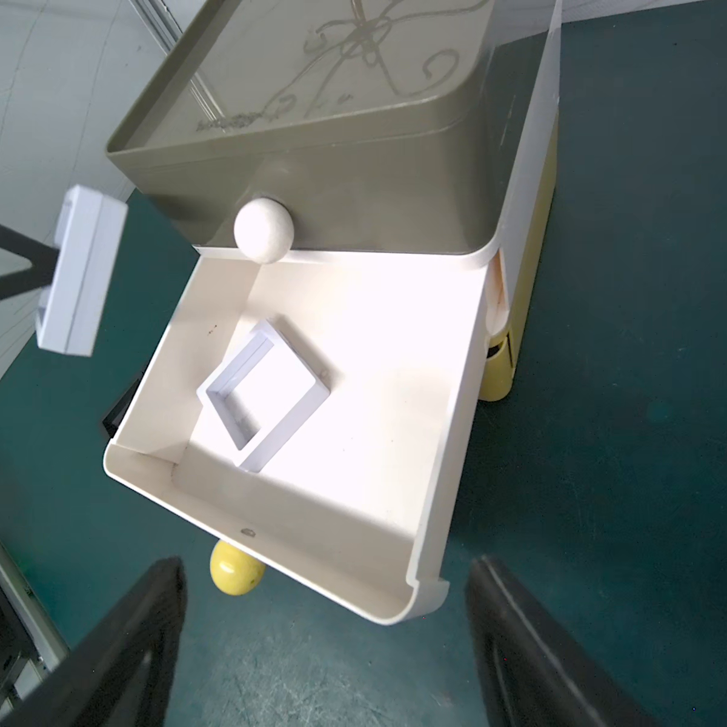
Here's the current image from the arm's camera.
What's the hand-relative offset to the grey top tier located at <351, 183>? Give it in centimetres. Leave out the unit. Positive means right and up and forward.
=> 1.2, 7.3, 11.6
